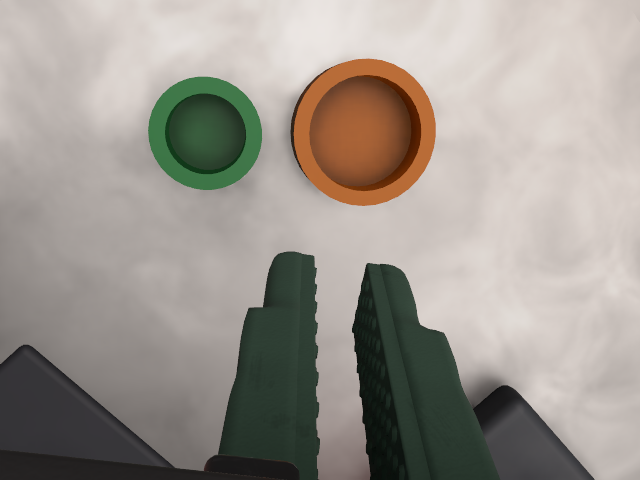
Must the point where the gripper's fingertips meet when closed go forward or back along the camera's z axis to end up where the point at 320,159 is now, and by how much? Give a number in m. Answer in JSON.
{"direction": "forward", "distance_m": 0.172}

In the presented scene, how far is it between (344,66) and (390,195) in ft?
0.235

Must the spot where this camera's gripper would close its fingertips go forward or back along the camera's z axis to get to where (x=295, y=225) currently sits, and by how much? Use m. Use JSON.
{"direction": "forward", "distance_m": 0.179}

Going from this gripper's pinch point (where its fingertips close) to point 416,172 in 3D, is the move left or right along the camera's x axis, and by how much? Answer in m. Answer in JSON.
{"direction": "right", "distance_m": 0.048}

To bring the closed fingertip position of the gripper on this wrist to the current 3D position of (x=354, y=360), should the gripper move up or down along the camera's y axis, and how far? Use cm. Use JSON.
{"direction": "down", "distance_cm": 6.0}

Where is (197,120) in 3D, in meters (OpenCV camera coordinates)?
(-0.065, -0.063, 0.310)

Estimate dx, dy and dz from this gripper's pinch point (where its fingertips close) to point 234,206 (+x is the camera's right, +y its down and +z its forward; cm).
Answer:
(-5.1, -3.2, 17.1)

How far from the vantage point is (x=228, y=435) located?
0.085m

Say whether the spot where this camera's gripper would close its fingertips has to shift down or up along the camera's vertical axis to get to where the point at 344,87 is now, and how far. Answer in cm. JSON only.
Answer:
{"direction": "up", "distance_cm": 9.6}

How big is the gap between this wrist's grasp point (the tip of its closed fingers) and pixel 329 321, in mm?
198

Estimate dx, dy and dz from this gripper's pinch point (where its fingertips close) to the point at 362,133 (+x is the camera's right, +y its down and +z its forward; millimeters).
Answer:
(20, -72, 172)

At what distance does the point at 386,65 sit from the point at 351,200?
7.2 cm

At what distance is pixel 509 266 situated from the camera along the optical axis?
356mm

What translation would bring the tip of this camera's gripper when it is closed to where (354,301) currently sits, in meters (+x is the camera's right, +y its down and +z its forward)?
(0.017, 0.023, 0.194)

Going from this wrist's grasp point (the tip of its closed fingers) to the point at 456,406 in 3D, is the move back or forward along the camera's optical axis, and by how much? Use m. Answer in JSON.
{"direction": "back", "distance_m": 0.052}

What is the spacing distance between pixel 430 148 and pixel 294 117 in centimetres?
7.4

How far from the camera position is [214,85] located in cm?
28.8

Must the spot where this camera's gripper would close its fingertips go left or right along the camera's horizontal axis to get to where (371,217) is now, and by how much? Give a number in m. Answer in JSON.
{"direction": "right", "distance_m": 0.026}

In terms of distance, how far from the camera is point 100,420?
0.336m

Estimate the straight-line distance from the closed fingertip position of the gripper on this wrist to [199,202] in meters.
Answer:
0.185
